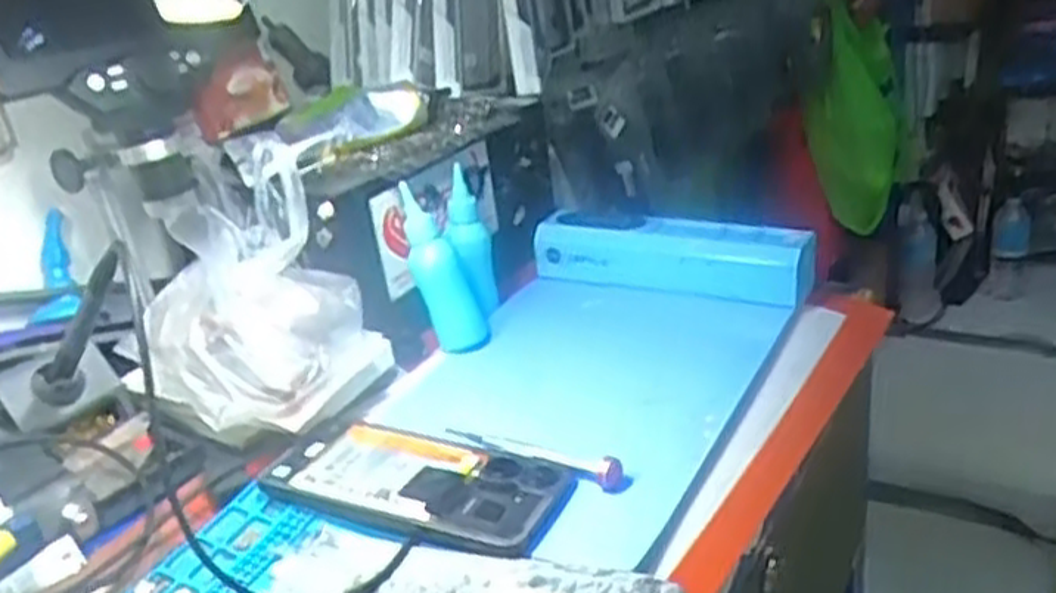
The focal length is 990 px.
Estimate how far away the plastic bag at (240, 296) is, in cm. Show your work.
Edge pixels: (190, 208), (305, 429)
Real size parallel to the image plane ≈ 16.1 cm
Size in the image = √((305 - 190)² + (429 - 208)²) = 249 px
Depth = focal length × real size / size in the image = 990 × 16.1 / 249 = 64.0 cm
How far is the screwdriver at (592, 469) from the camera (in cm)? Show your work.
Edge pixels: (445, 432), (623, 467)
Real size parallel to the image plane ≈ 10.4 cm
Size in the image = √((623 - 445)² + (467 - 432)²) = 181 px
Depth = focal length × real size / size in the image = 990 × 10.4 / 181 = 56.9 cm
